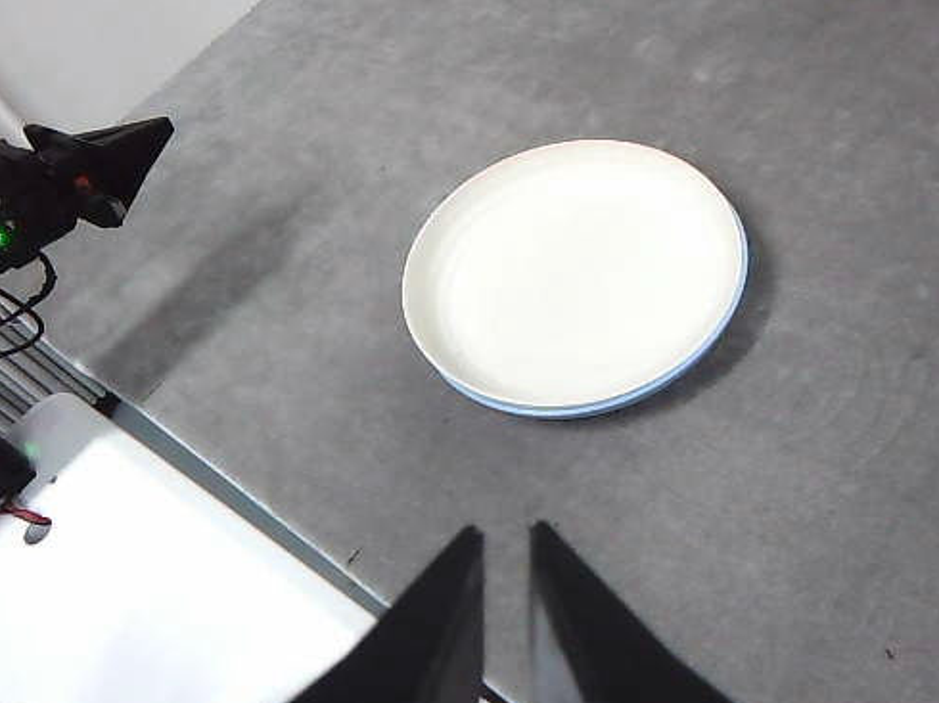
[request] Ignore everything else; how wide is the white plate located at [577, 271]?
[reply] 0.197 m
